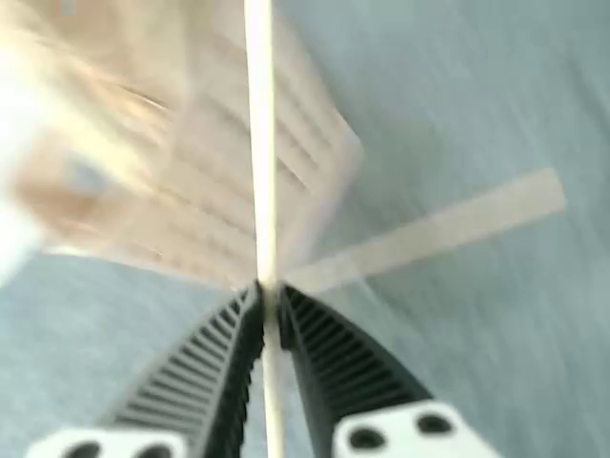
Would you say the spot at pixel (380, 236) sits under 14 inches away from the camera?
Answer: Yes.
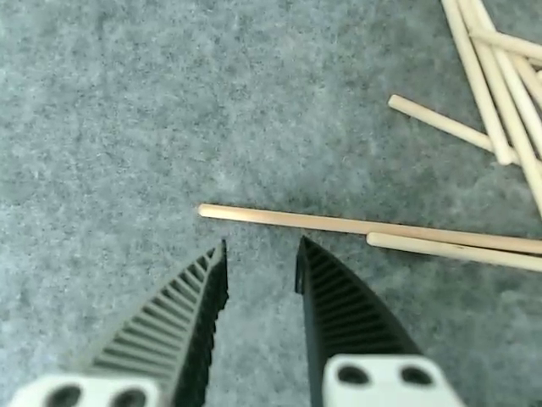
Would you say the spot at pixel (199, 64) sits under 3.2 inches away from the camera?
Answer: No.
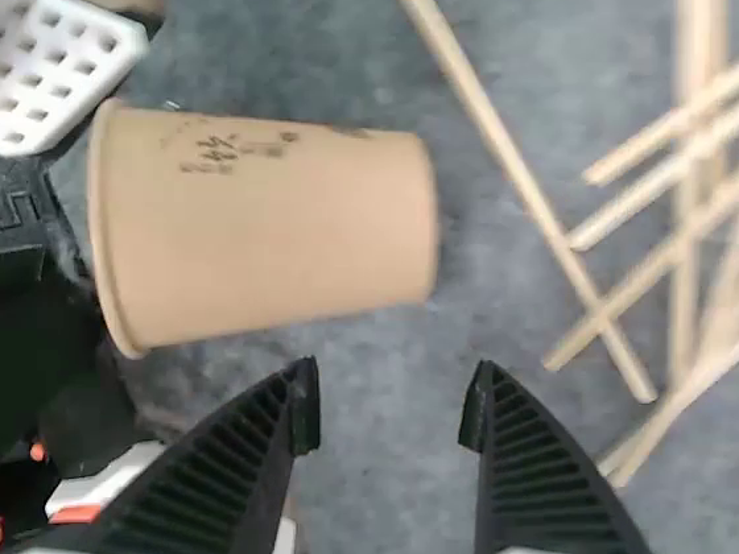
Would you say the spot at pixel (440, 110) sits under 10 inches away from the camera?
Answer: Yes.
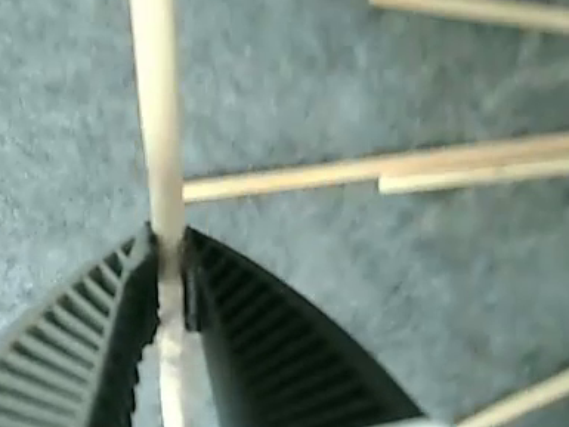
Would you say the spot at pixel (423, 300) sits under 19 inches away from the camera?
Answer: Yes.
